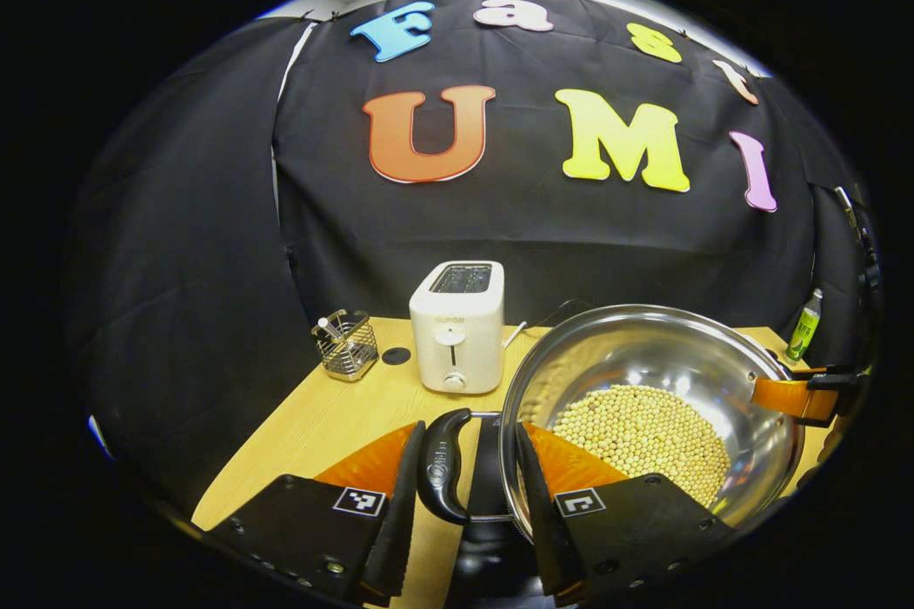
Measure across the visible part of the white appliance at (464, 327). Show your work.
Real span ≈ 12.3 cm
Edges: (413, 327), (502, 327)
Apparent span = 502 − 413 = 89 px
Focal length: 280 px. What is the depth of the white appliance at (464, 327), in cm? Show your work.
Distance from the camera = focal length × real span ÷ apparent span = 280 × 12.3 ÷ 89 = 38.7 cm
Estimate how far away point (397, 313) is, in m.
0.736
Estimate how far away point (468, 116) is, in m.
0.531
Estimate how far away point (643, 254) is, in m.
0.631
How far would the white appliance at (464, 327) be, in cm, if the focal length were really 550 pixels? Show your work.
Distance from the camera = focal length × real span ÷ apparent span = 550 × 12.3 ÷ 89 = 76.0 cm
